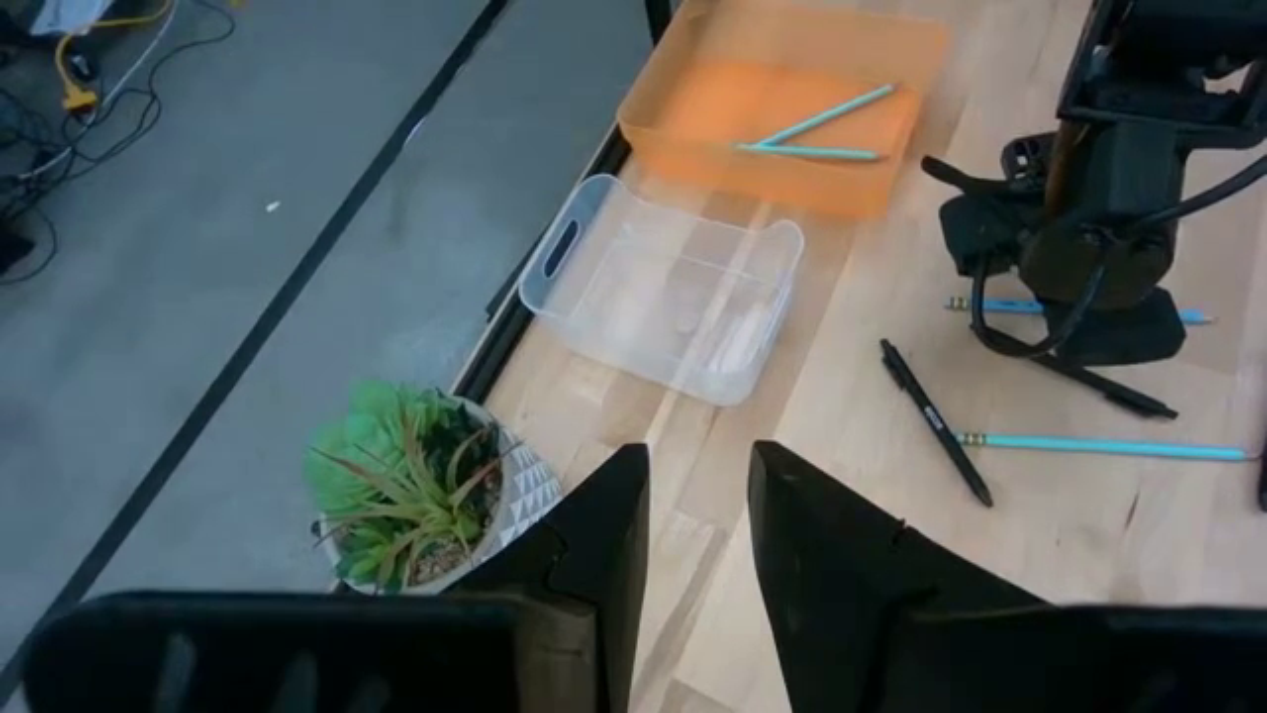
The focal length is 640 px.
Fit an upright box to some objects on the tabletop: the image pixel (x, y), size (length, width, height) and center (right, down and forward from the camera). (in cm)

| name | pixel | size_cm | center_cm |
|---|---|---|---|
| clear plastic container | [680, 300] | [20.1, 18.0, 6.5] | [3.1, -7.3, 54.5] |

